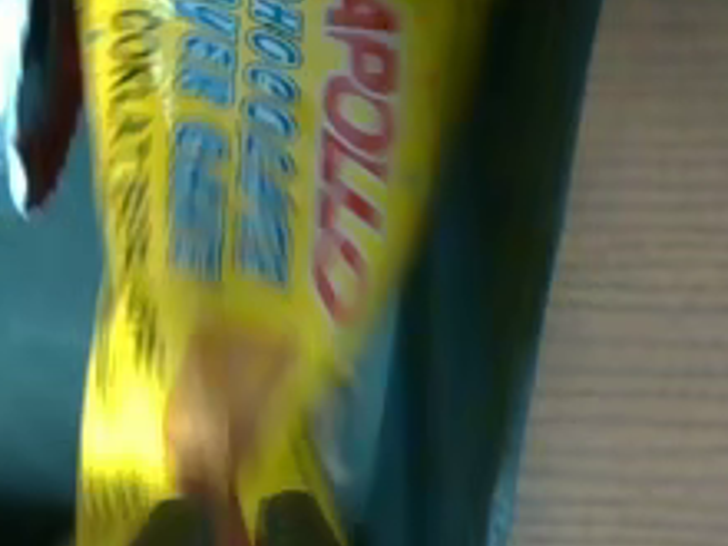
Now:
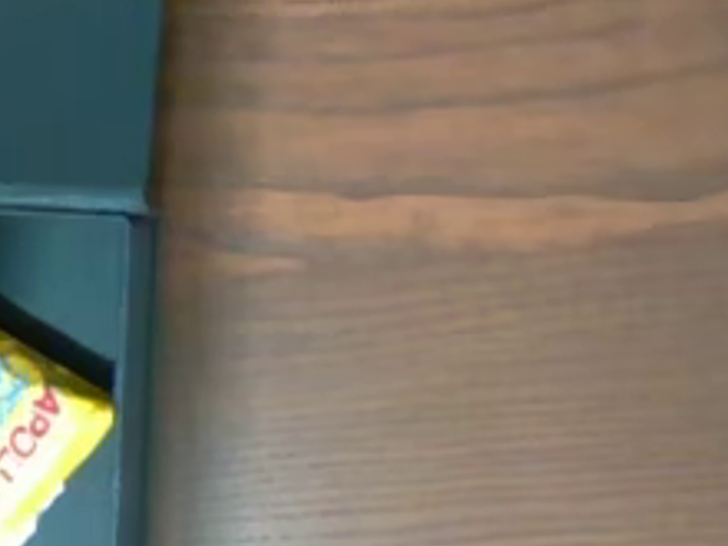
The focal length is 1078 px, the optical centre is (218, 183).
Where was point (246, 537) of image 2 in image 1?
[584, 337]
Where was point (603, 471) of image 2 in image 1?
out of view
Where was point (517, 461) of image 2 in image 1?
out of view
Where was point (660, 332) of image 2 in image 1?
out of view
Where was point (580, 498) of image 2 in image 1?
out of view
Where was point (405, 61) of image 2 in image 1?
out of view
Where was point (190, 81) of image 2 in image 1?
out of view
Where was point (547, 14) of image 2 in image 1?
out of view
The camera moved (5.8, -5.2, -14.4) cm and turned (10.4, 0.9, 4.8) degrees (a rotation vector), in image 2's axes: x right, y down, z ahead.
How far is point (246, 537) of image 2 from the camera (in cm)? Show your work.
Same point in image 1: (584, 337)
Lens distortion: small
With the camera's turn undone = (584, 337) rotated by (-10.4, -0.9, -4.8) degrees = (600, 510)
Parallax in x = 600 − 246 = 354 px
Pixels from centre = 600 − 218 = 382 px
Depth = (focal length × move right − pixels from centre × move ahead) ÷ parallax = (1078 × 5.8 − 382 × (-14.4)) ÷ 354 = (6252.4 − (-5500.8)) ÷ 354 = 11753.2 ÷ 354 = 33.2 cm
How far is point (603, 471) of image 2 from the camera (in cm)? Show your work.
Same point in image 1: out of view, so can't triangulate
Depth by eye ≈ 33.2 cm
